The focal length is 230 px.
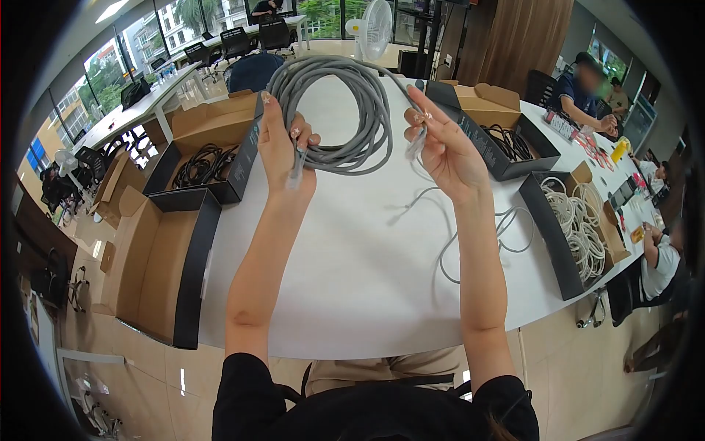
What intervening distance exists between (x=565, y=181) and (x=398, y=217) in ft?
1.777

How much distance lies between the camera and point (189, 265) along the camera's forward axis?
13.39 inches

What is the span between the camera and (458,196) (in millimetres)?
228

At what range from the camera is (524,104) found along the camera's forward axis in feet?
2.668

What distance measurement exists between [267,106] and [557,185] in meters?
0.781

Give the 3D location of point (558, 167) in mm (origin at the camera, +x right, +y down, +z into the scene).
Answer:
(769, -198, 579)

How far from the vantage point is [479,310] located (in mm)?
268

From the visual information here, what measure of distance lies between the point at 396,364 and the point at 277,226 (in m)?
0.470

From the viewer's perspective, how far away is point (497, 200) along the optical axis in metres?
0.487

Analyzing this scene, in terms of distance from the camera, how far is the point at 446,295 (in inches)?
14.86

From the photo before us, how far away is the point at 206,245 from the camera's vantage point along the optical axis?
0.398 metres

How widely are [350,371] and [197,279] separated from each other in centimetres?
39.1

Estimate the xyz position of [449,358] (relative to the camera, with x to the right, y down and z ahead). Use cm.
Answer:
(22.2, 33.2, 43.1)

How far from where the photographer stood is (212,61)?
8.721 feet

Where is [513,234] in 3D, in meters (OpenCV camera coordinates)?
(0.370, 0.036, 0.438)

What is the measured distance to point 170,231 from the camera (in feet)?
1.400
